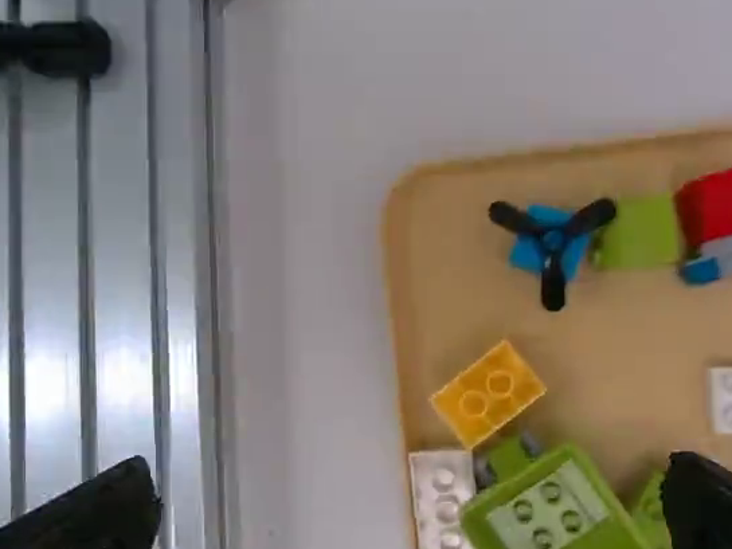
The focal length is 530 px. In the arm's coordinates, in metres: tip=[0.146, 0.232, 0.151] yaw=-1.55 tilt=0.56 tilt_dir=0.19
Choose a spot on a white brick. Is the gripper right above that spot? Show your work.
White brick: pixel (445, 510)
Where the gripper would land: (447, 392)
Error right in the picture ≈ -0.002 m
Error up in the picture ≈ -0.062 m
Picture right, in the arm's axes = (cos(yaw), sin(yaw)) = (cos(-1.55), sin(-1.55)) = (0.021, -1.000)
Picture up, in the arm's axes = (-sin(yaw), cos(yaw)) = (1.000, 0.021)
Move = error right * picture right + error up * picture up = -0.002 * (0.021, -1.000) + (-0.062) * (1.000, 0.021) = (-0.062, 0.001) m
Goal = tip + move = (0.146, 0.232) + (-0.062, 0.001) = (0.084, 0.233) m
Length of the move = sqrt((-0.062)^2 + 0.001^2) = 0.062 m
Lined up (within 0.02 m)? 0.062 >= 0.02, so no
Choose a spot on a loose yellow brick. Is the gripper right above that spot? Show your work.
Loose yellow brick: pixel (490, 393)
Where the gripper would land: (447, 392)
Error right in the picture ≈ 0.022 m
Error up in the picture ≈ -0.001 m
Picture right, in the arm's axes = (cos(yaw), sin(yaw)) = (cos(-1.55), sin(-1.55)) = (0.021, -1.000)
Picture up, in the arm's axes = (-sin(yaw), cos(yaw)) = (1.000, 0.021)
Move = error right * picture right + error up * picture up = 0.022 * (0.021, -1.000) + (-0.001) * (1.000, 0.021) = (-0.001, -0.022) m
Goal = tip + move = (0.146, 0.232) + (-0.001, -0.022) = (0.145, 0.210) m
Length of the move = sqrt((-0.001)^2 + (-0.022)^2) = 0.022 m
Lined up (within 0.02 m)? 0.022 >= 0.02, so no
